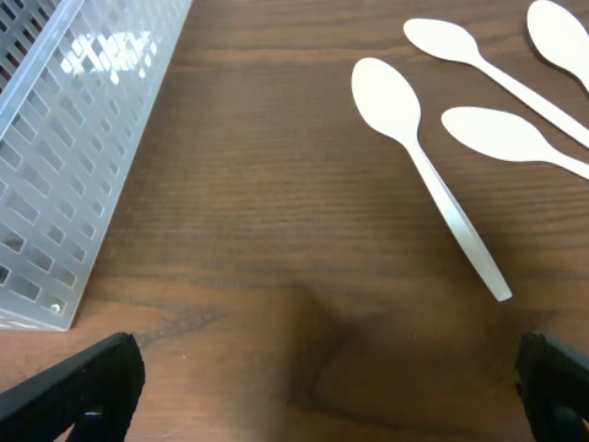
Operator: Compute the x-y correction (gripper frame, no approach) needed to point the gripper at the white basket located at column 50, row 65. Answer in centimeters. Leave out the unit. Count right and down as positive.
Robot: (-12.2, -6.0)
